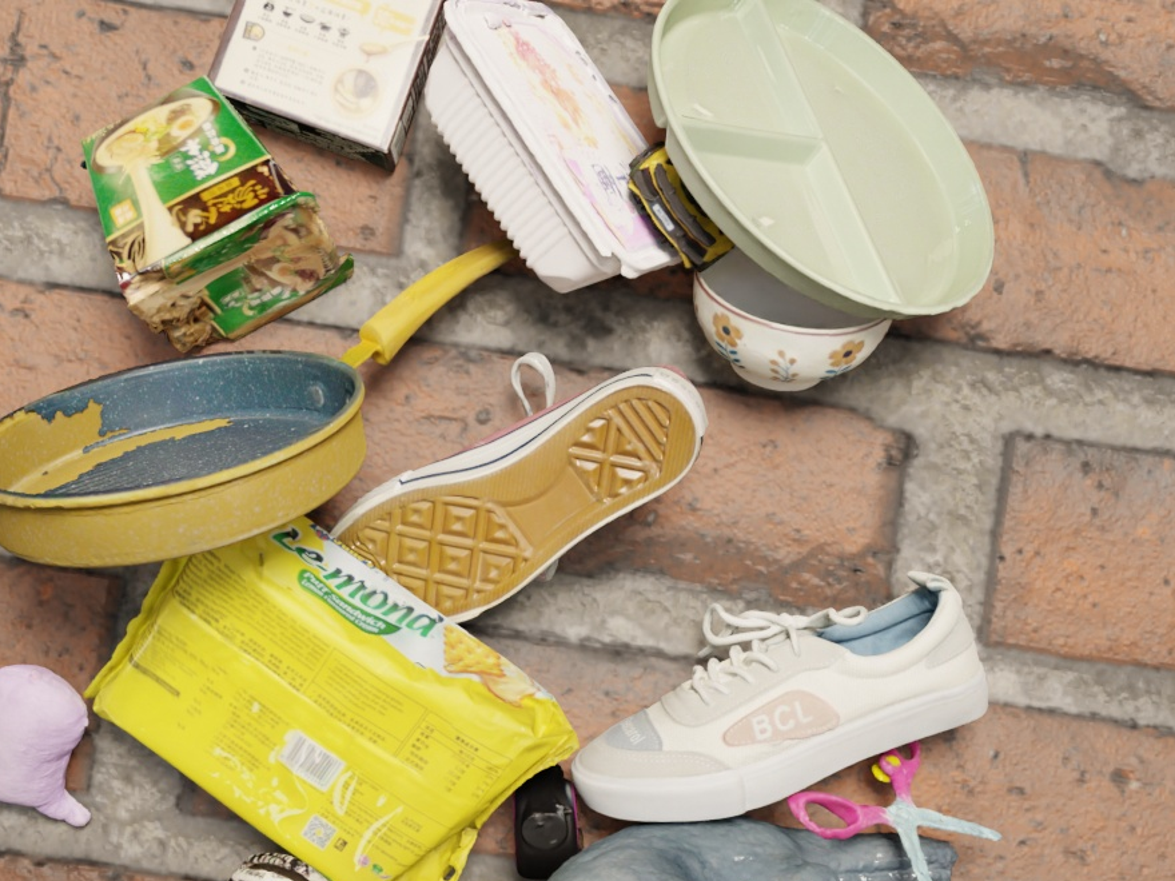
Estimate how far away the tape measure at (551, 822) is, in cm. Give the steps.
Edge pixels: (542, 770), (548, 878)
Actual size across the view ≈ 6.1 cm
Size in the image = √((548 − 542)² + (878 − 770)²) = 108 px
Focal length ≈ 1230 px
Distance = focal length × actual size / size in the image = 1230 × 6.1 / 108 = 69.5 cm
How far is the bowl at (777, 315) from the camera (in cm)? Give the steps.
Edge pixels: (695, 275), (870, 355)
Actual size across the view ≈ 11.0 cm
Size in the image = √((870 − 695)² + (355 − 275)²) = 192 px
Distance = focal length × actual size / size in the image = 1230 × 11.0 / 192 = 70.5 cm
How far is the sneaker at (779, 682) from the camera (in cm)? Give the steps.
Edge pixels: (572, 769), (967, 619)
Actual size across the view ≈ 23.5 cm
Size in the image = √((967 − 572)² + (769 − 619)²) = 423 px
Distance = focal length × actual size / size in the image = 1230 × 23.5 / 423 = 68.3 cm
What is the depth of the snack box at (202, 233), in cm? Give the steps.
Edge pixels: (144, 109), (263, 325)
Actual size across the view ≈ 13.8 cm
Size in the image = √((263 − 144)² + (325 − 109)²) = 247 px
Distance = focal length × actual size / size in the image = 1230 × 13.8 / 247 = 68.7 cm
